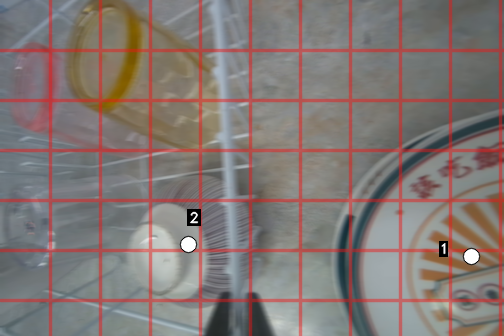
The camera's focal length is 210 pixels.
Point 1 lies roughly 137 millimetres from the fingertips.
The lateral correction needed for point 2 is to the left.
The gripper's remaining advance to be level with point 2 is 46 millimetres.
